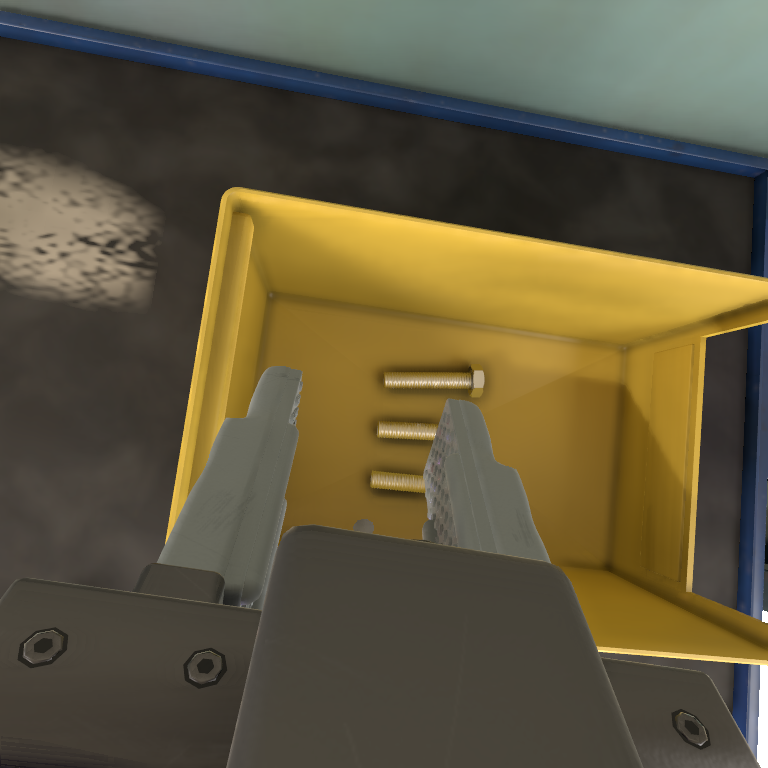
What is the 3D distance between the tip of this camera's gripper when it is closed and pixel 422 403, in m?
0.160

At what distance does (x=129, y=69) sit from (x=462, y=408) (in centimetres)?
30.9

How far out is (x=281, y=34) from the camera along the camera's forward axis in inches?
11.72

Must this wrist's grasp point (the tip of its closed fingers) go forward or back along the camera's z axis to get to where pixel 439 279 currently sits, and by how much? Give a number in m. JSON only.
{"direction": "forward", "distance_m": 0.098}

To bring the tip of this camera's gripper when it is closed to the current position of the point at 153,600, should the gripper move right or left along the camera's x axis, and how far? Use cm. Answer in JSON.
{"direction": "left", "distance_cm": 2.4}

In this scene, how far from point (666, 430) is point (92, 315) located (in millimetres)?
322

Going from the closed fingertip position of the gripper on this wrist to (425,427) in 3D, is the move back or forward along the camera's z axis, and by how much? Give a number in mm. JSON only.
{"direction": "forward", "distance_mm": 146}

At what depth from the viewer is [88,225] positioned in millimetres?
305

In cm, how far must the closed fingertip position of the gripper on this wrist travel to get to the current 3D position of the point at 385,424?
14.6

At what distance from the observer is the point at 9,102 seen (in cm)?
30.6

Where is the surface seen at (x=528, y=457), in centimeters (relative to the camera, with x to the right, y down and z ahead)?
(8.7, 4.4, 32.1)

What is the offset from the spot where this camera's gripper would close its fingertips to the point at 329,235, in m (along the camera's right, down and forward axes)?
(-0.017, -0.073, 0.061)

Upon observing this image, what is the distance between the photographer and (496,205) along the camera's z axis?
33.8cm

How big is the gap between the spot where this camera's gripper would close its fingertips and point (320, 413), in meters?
0.153

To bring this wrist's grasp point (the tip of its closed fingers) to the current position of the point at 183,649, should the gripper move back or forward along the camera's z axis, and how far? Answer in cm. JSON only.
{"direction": "back", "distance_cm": 9.5}

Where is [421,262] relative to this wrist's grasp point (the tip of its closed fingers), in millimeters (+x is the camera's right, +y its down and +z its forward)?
(22, -66, 79)

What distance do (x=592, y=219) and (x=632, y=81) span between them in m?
0.078

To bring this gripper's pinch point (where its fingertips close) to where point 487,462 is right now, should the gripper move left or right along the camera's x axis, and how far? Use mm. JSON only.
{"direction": "right", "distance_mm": 30}

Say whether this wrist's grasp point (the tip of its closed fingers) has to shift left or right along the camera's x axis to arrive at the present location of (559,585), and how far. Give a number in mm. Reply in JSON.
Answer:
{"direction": "right", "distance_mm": 23}

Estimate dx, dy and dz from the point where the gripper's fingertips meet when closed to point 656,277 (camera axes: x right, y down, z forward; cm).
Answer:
(11.8, -5.6, 6.4)
